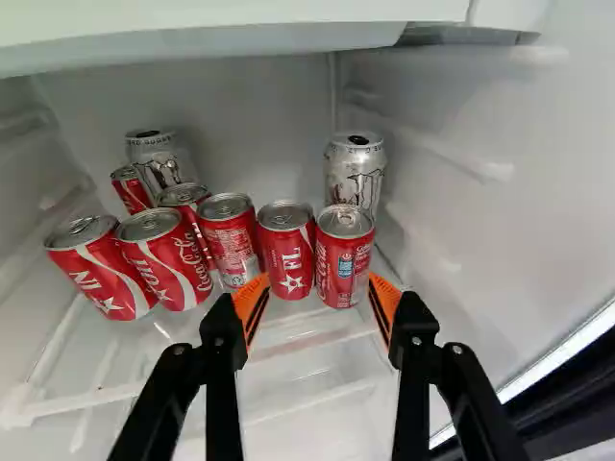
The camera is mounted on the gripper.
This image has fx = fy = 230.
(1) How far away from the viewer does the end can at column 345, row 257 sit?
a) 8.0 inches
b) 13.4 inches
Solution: a)
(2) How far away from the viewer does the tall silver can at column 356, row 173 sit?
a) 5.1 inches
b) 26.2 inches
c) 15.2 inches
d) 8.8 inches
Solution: d)
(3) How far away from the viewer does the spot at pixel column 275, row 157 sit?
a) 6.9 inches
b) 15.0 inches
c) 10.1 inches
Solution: b)
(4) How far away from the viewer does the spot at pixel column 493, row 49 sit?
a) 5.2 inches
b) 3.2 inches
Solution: a)
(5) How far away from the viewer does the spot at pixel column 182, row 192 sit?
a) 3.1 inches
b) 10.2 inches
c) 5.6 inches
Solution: b)
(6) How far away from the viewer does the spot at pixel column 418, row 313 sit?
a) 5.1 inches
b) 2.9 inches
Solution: a)
